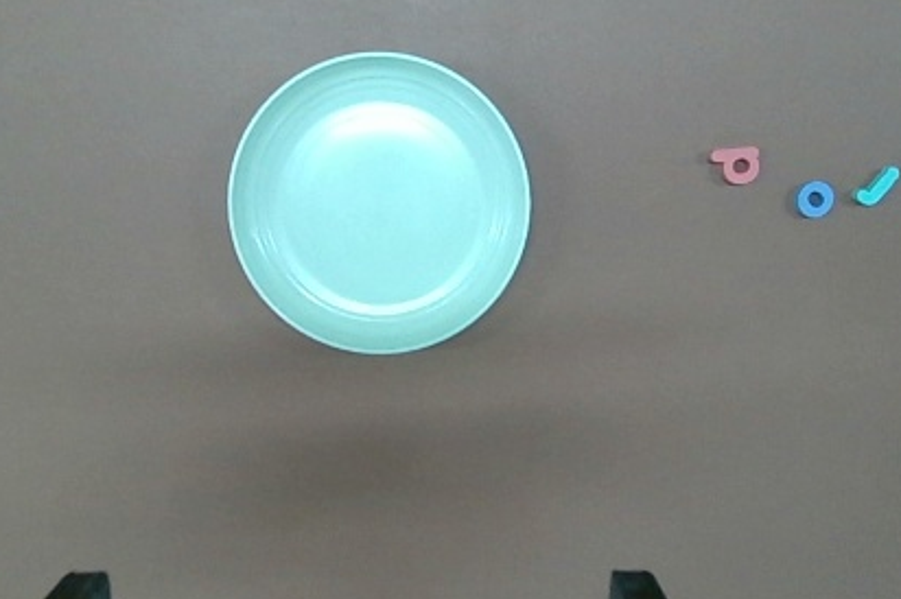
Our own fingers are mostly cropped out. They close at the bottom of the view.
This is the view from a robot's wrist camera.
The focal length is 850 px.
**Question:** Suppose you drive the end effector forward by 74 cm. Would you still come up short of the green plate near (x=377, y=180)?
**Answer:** No

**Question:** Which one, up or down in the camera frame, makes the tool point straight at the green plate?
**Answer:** Up

